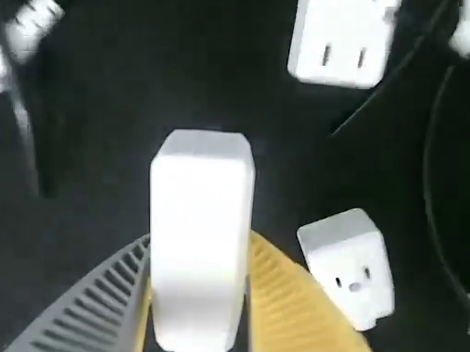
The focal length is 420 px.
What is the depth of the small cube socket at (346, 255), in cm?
18.5
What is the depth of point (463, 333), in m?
0.207
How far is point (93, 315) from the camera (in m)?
0.092
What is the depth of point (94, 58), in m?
0.165
